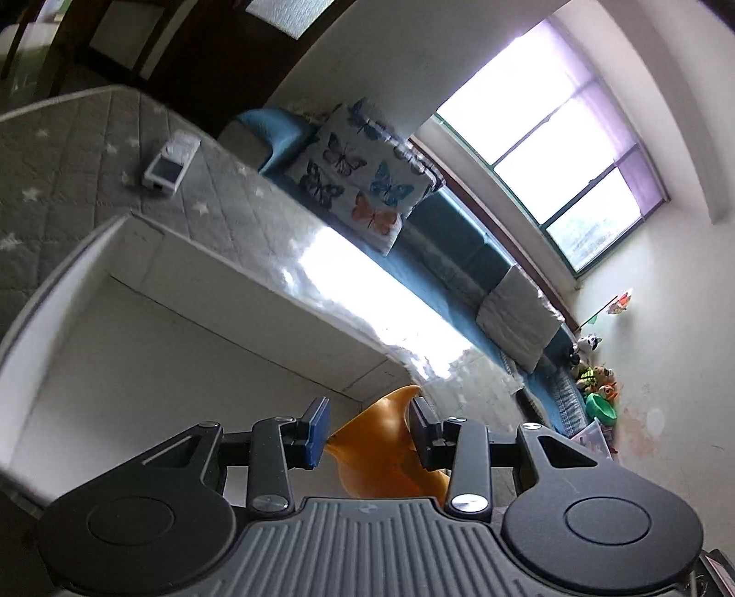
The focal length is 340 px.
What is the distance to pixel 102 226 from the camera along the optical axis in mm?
161

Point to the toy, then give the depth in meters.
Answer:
[381, 441], 0.133 meters

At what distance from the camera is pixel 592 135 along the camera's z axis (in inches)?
81.03

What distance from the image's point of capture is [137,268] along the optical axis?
0.682 feet

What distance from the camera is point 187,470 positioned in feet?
0.217

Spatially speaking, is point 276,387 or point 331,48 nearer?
point 276,387

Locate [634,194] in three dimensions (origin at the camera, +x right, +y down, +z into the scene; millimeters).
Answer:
(2381, -1158, 2233)

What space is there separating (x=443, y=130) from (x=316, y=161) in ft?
4.136

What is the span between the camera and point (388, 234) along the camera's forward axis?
154.8 cm

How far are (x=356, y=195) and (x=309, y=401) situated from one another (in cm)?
135.2

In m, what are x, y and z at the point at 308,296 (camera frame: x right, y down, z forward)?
(-0.073, -0.030, 0.400)

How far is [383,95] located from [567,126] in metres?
1.628

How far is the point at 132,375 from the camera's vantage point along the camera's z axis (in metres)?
0.189

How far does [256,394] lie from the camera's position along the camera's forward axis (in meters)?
0.260

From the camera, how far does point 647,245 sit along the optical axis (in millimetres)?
2229

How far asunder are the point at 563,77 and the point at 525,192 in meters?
1.075

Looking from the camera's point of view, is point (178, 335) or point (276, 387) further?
point (276, 387)

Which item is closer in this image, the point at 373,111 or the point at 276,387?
the point at 276,387
